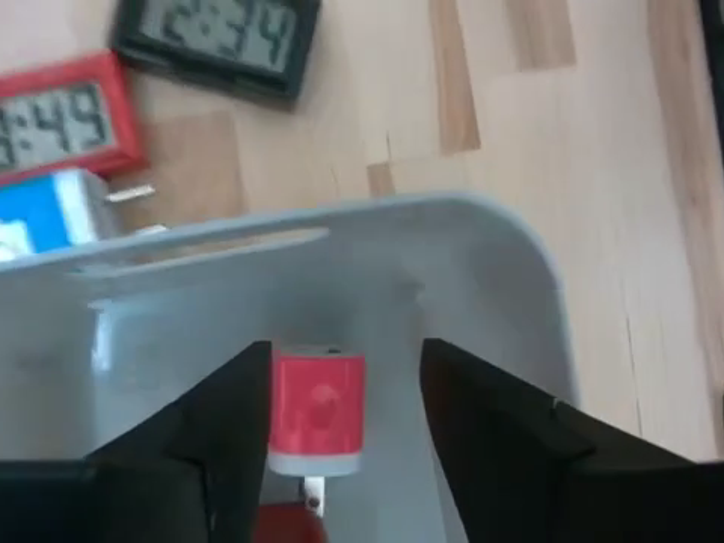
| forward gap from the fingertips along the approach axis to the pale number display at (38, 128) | 61 millimeters |
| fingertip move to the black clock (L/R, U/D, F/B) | left 36 millimeters, then up 72 millimeters, then forward 78 millimeters |
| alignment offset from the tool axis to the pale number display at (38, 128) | left 94 millimeters, then up 47 millimeters |
